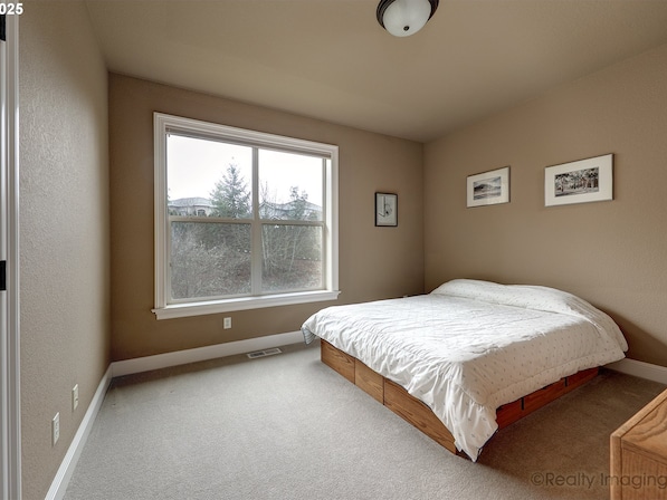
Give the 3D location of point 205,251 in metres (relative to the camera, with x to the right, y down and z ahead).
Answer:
(-1.34, 0.02, 3.08)

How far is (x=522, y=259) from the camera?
3388mm

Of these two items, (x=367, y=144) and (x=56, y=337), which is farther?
(x=367, y=144)

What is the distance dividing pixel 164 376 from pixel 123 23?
9.05 ft

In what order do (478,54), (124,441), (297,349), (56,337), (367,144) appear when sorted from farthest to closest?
(367,144) → (297,349) → (478,54) → (124,441) → (56,337)

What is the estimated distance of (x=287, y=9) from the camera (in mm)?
1968

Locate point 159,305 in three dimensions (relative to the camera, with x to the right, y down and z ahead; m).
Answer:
(-1.63, 0.52, 2.77)

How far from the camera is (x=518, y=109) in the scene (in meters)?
3.37

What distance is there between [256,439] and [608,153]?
12.1 ft

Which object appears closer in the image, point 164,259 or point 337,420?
point 337,420

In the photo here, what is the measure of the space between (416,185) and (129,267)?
374cm

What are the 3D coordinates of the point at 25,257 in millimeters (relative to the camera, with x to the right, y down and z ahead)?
(-1188, 28, 1135)

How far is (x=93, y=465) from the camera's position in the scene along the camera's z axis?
1.57m

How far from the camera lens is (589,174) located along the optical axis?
285 cm

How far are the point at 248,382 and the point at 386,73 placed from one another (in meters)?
2.98

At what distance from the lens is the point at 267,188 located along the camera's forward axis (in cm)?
344

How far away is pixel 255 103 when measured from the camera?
127 inches

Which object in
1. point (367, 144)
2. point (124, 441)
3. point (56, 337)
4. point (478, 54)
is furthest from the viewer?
point (367, 144)

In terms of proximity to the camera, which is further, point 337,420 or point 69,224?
point 337,420

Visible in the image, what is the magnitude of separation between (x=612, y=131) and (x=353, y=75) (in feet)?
7.78

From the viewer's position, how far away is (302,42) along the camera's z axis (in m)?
2.29

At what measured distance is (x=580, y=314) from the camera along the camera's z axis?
8.23ft

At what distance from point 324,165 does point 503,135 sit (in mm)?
2133
